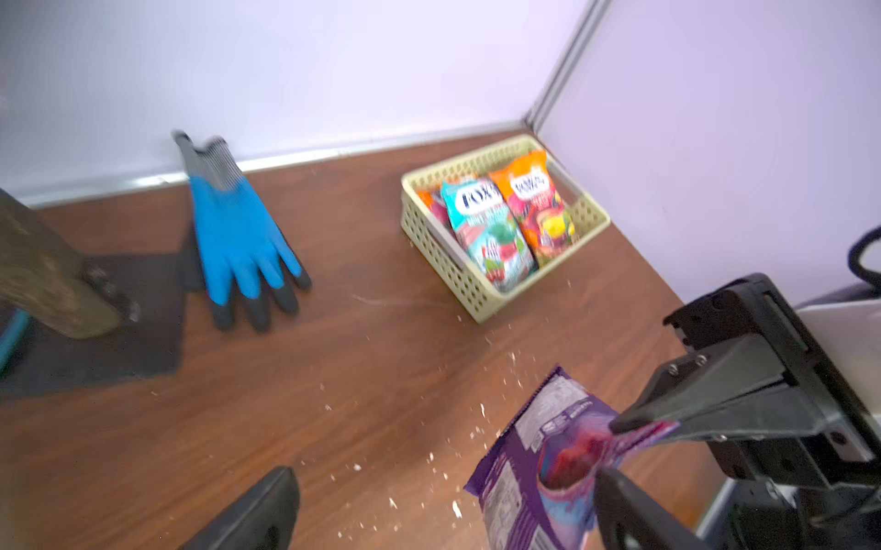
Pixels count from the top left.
**Which way to the teal packet near x=482, y=218 from the tool tip, left or right?**
right

**Is the pale yellow-green basket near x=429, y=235 located at the right of the gripper, in this picture? Answer yes or no.**
no

**please estimate depth for the teal packet near x=482, y=218
Answer in cm.**
42.1 centimeters

**Along the gripper's forward direction, how far do the fingertips have left to the pale yellow-green basket, in cm?**
35.7 centimeters

